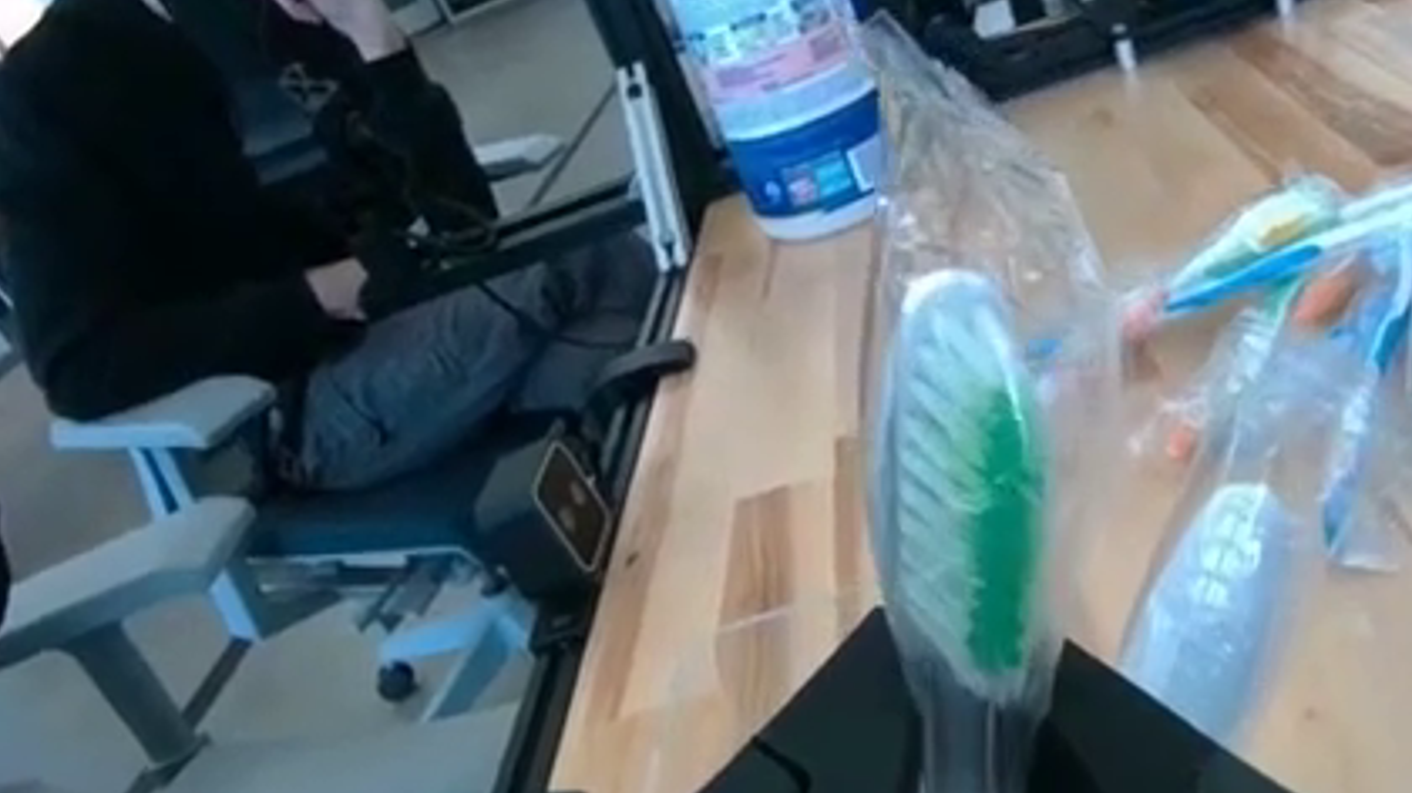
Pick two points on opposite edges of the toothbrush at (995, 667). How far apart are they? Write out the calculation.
True size ≈ 1.2 cm
Edges: (905, 669), (1049, 666)
Size in the image = sqrt((1049 - 905)^2 + (669 - 666)^2) = 144 px
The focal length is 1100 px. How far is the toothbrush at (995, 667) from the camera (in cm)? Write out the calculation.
Distance from the camera = focal length * true size / size in the image = 1100 * 1.2 / 144 = 9.2 cm
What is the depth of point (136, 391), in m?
1.145
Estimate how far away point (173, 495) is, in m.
1.300
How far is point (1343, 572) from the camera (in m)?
0.311
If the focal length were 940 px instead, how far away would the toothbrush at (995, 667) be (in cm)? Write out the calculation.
Distance from the camera = focal length * true size / size in the image = 940 * 1.2 / 144 = 7.8 cm
